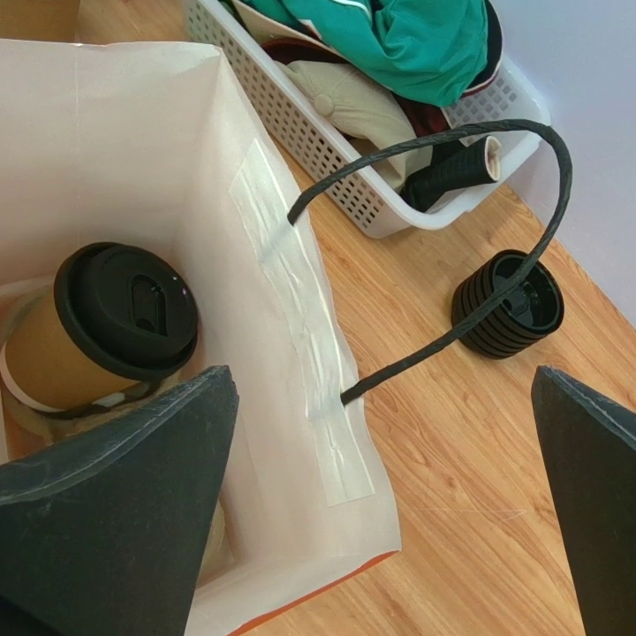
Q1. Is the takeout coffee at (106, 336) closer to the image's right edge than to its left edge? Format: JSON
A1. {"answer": "no"}

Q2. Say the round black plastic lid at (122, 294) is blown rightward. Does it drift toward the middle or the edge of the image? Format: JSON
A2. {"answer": "the middle"}

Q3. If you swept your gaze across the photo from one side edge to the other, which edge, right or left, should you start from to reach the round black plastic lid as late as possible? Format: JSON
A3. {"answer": "right"}

